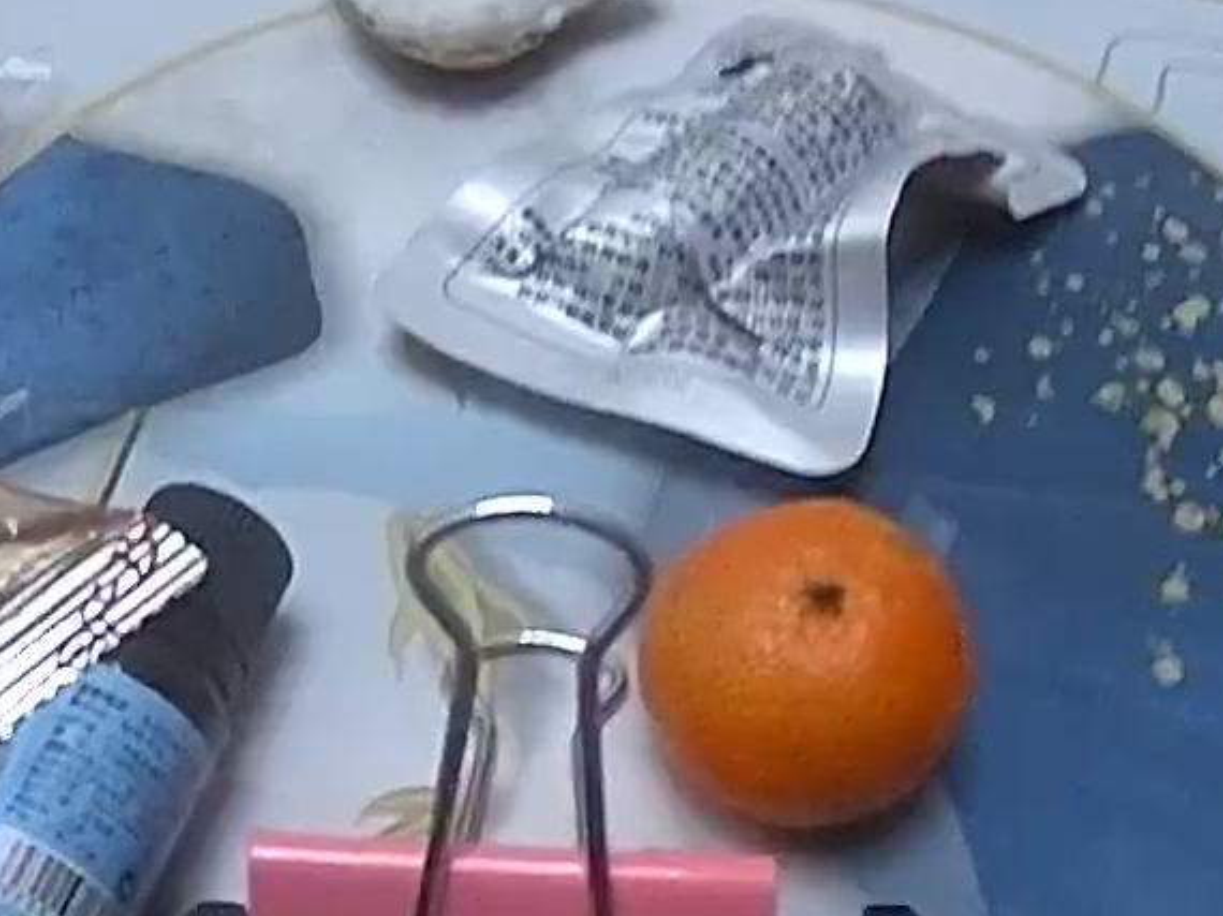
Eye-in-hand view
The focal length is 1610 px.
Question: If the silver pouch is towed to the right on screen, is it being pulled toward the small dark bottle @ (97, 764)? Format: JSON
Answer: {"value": "no"}

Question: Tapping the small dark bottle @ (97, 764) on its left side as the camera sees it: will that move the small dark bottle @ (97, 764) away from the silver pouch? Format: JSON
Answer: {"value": "no"}

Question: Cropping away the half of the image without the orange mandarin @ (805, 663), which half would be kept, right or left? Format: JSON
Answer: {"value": "right"}

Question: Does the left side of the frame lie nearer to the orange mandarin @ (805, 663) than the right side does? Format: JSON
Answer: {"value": "no"}

